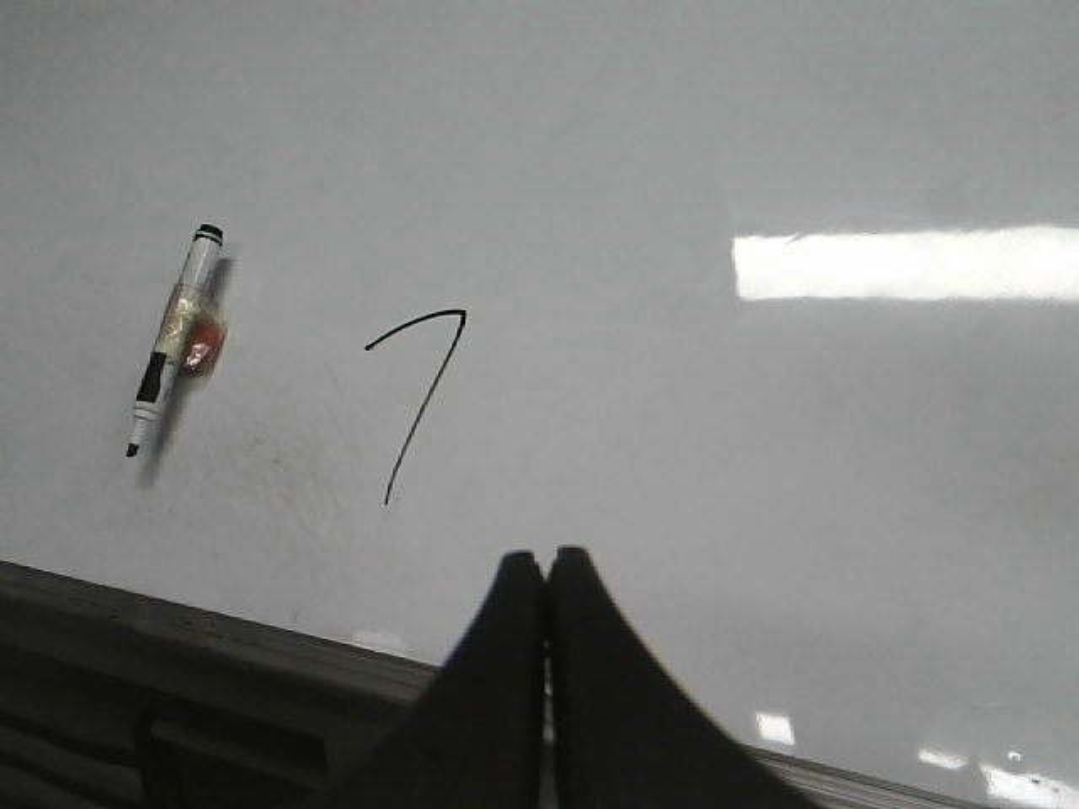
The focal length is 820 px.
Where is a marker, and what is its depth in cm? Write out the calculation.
Position in the image: (186, 302)
Opposite edges: (130, 455), (212, 226)
Size in the image = sqrt((212 - 130)^2 + (455 - 226)^2) = 243 px
True size ≈ 13.5 cm
Distance = focal length * true size / size in the image = 820 * 13.5 / 243 = 45.6 cm
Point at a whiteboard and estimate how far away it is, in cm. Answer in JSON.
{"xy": [818, 492], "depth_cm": 32.9}
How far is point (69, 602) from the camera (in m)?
0.44
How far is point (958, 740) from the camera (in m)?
0.28
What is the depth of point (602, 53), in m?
0.45
